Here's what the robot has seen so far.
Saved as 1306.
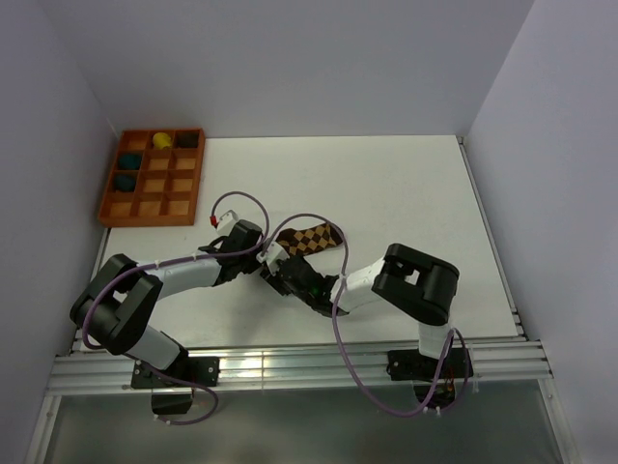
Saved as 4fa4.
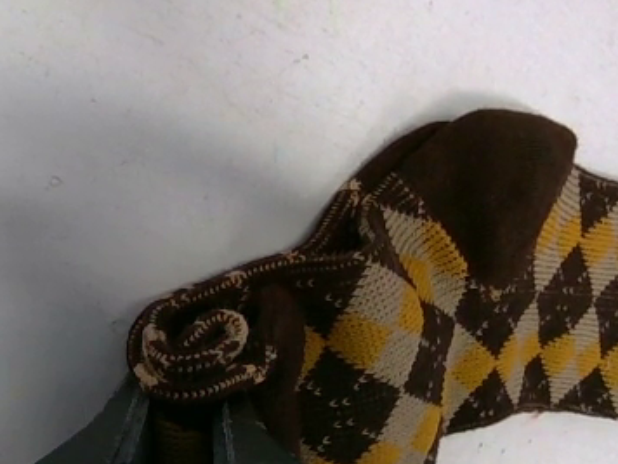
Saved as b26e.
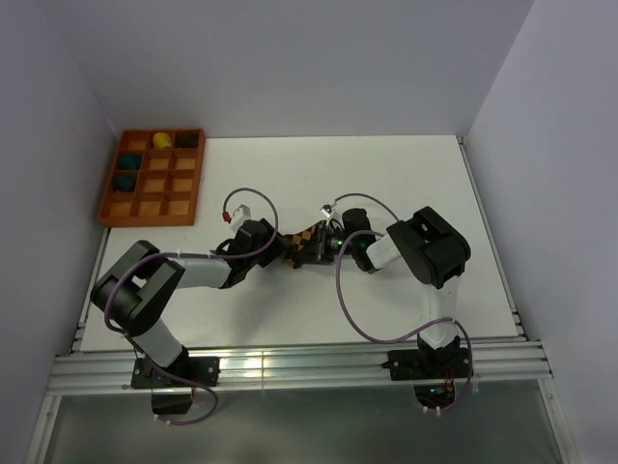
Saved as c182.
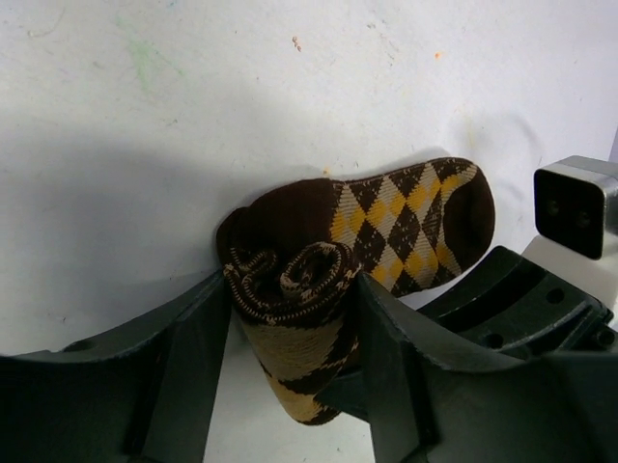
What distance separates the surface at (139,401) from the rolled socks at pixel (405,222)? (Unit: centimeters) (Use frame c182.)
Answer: 17.0 cm.
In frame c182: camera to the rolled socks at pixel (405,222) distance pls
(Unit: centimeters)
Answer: 21.1 cm.
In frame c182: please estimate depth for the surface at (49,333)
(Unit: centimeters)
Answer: 11.5 cm.
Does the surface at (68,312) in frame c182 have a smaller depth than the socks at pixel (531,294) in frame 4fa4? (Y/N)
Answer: Y.
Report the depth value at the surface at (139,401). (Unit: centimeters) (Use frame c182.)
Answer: 6.9 cm.
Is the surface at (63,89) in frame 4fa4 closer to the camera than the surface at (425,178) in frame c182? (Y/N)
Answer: Y.
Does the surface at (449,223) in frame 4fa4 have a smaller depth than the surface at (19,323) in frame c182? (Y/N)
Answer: N.
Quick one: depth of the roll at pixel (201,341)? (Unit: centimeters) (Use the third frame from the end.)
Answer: 13.5 cm.
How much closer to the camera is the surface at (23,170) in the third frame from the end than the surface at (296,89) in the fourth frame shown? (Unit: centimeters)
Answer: 3.2 cm.
